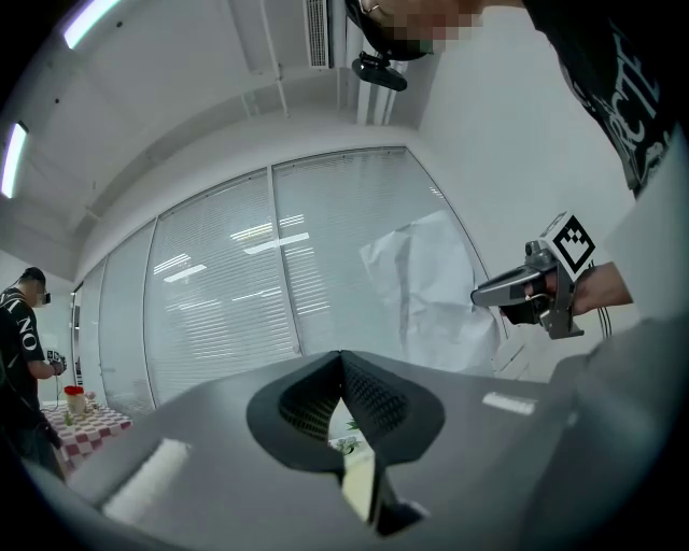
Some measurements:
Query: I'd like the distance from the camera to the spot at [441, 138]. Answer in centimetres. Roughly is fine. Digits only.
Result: 104
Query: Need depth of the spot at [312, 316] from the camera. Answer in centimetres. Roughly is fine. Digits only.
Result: 71
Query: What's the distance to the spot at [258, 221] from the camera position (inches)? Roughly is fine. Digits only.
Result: 34
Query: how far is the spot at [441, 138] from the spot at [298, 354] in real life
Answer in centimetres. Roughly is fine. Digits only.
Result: 190
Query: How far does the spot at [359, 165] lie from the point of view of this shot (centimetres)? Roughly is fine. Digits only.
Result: 104
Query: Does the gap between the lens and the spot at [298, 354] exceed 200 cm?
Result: No.
